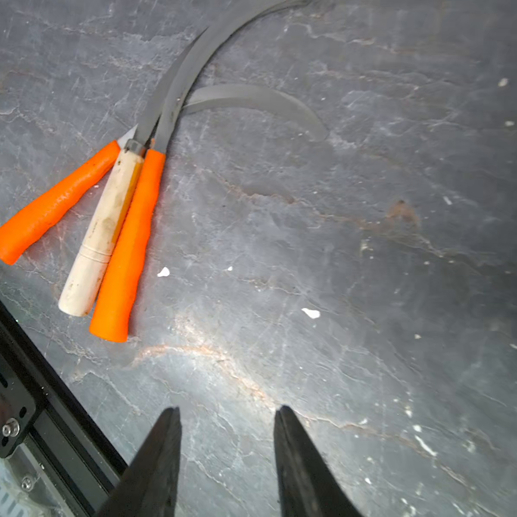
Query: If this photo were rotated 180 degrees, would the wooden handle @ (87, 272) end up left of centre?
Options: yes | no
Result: no
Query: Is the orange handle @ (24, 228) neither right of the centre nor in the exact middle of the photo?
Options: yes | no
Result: yes
